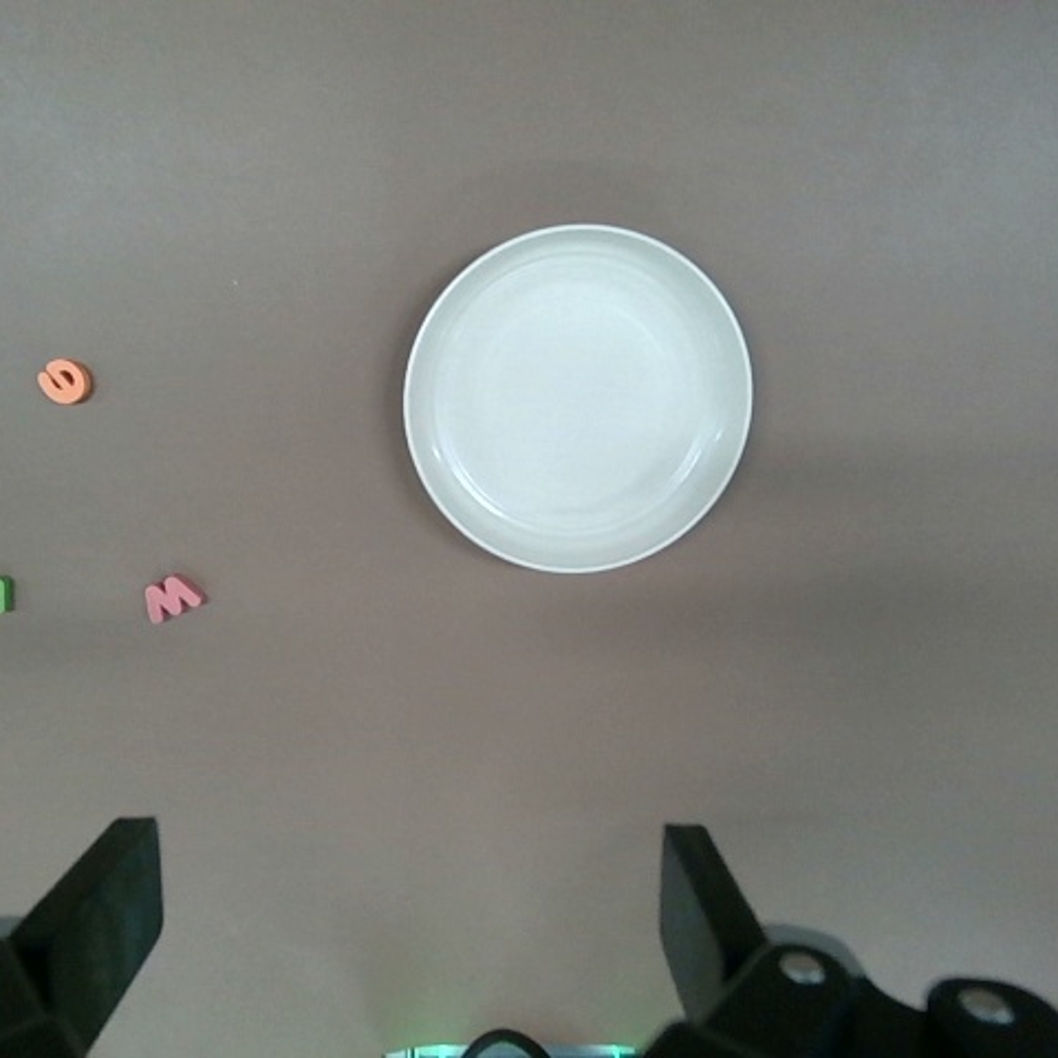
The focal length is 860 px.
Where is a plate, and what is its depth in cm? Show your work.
Pixel: (580, 380)
Edges: (404, 398), (750, 398)
Size in the image = 750 - 404 = 346 px
Actual size: about 19.7 cm
Distance = focal length * actual size / size in the image = 860 * 19.7 / 346 = 49.0 cm
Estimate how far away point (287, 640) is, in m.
0.55
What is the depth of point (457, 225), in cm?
48.0
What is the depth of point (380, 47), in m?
0.45
